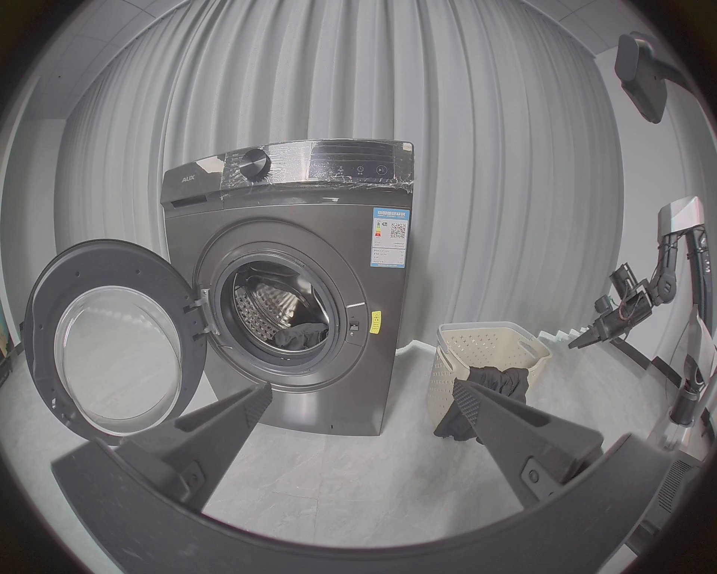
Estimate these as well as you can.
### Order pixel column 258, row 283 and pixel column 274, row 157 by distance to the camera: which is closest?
pixel column 274, row 157

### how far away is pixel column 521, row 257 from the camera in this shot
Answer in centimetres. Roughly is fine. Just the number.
93

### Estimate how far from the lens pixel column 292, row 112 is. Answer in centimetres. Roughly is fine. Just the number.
68

